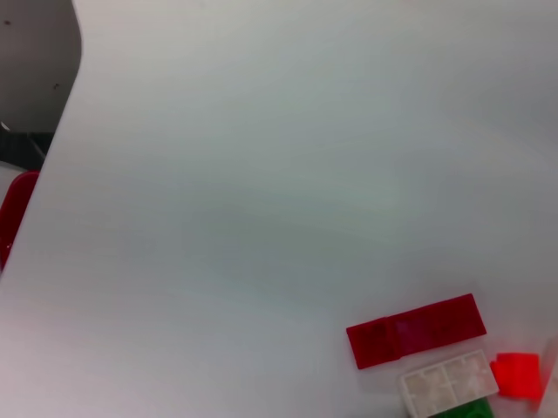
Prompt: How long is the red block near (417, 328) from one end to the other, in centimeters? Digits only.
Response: 5.0

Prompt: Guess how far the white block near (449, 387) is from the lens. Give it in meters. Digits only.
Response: 0.192

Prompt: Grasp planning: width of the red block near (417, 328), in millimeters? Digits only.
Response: 16

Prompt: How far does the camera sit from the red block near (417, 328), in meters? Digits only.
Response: 0.199

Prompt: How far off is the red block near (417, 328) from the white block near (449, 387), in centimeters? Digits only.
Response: 2.3

